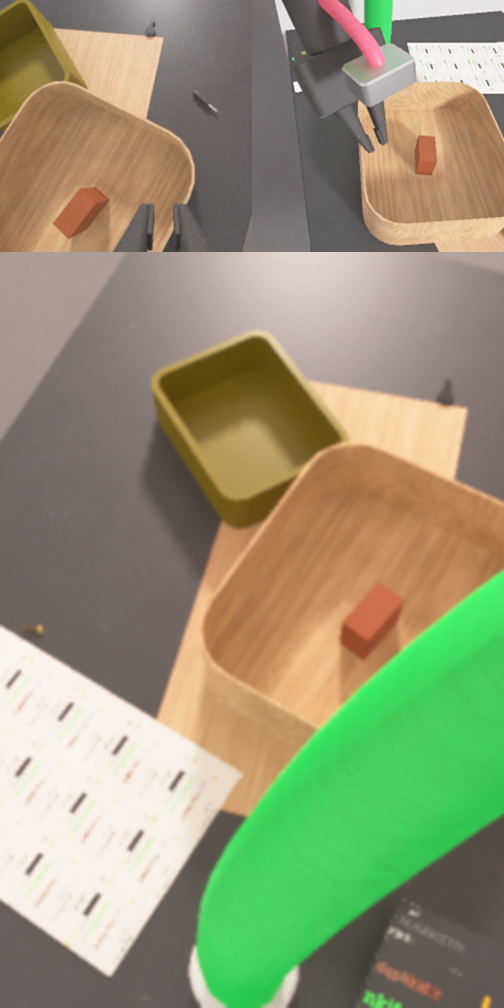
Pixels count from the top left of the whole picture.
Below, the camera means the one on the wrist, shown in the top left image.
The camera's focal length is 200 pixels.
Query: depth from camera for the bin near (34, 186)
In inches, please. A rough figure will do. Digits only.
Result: 14
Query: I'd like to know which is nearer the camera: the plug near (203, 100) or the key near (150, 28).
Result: plug
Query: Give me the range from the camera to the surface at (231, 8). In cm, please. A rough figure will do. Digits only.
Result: 34
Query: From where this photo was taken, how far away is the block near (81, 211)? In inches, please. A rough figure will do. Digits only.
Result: 11
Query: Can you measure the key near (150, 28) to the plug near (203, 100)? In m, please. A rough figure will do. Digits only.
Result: 0.17
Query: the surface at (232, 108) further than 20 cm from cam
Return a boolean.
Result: True
